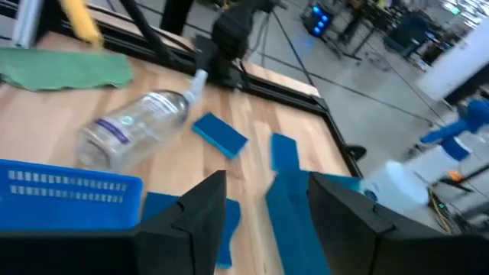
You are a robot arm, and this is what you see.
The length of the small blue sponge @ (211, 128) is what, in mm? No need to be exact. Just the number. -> 108
